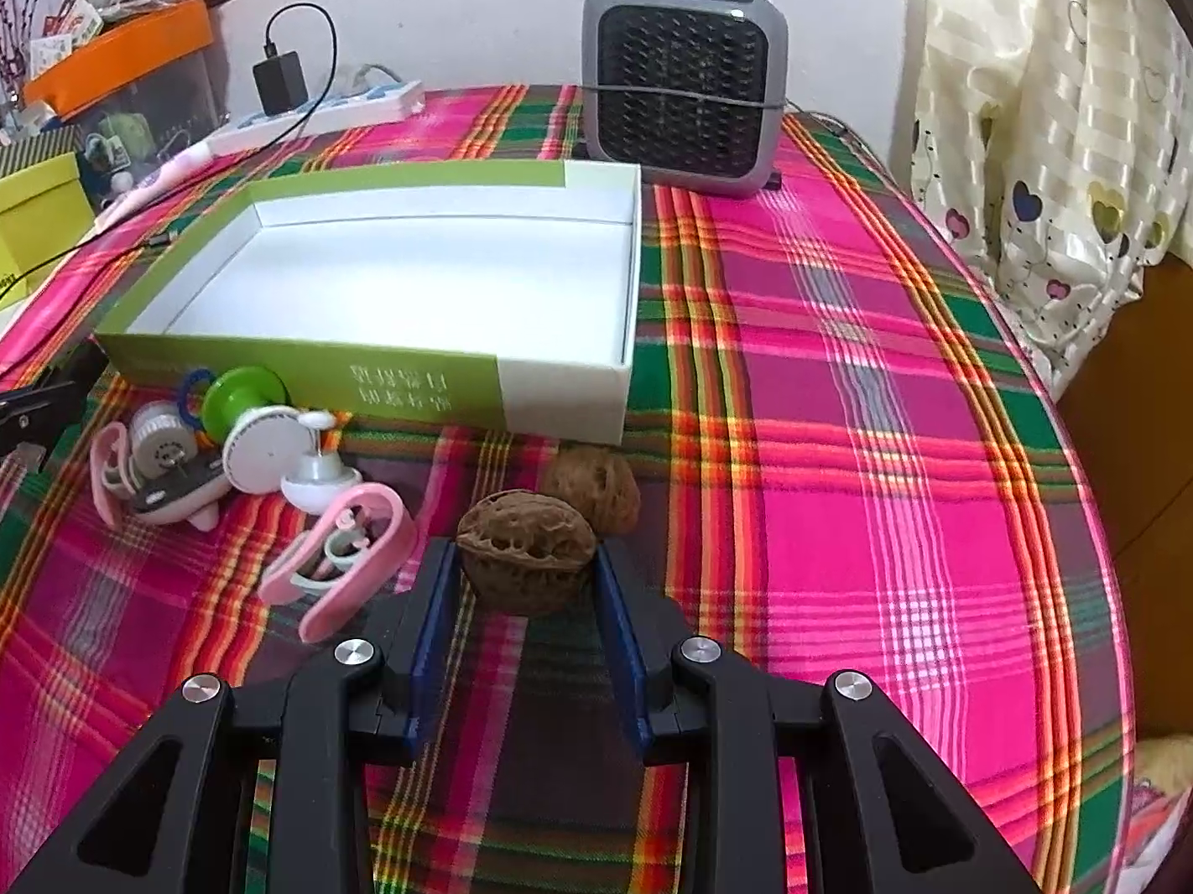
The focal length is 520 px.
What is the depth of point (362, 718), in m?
0.07
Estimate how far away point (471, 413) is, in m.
0.16
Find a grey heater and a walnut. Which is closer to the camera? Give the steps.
Grey heater: at (684, 59), depth ≈ 21.3 cm
Walnut: at (525, 548), depth ≈ 10.6 cm
Comparison: 10.6 < 21.3
Answer: walnut
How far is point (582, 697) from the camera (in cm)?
11.6
